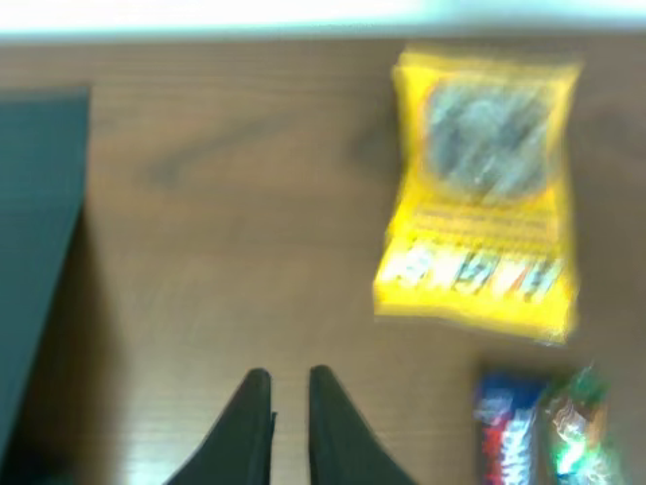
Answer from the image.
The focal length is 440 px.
Q: From this vantage point, how far off is the yellow snack packet at x=479, y=202?
a) 4.9 inches b) 10.4 inches
A: b
Q: From this vantage point, how far off is the spot at pixel x=421, y=404?
a) 10.6 inches b) 17.2 inches
A: a
Q: Range to the spot at pixel x=237, y=349?
a) 20.6 inches b) 79.8 inches c) 10.5 inches d) 40.6 inches
A: c
Q: Need depth of the spot at pixel x=0, y=19 from the camera.
a) 11.4 inches b) 5.4 inches
A: a
Q: How far is the yellow snack packet at x=479, y=202 away from the spot at pixel x=237, y=349?
a) 2.7 inches b) 10.4 inches c) 6.7 inches d) 4.3 inches
A: c
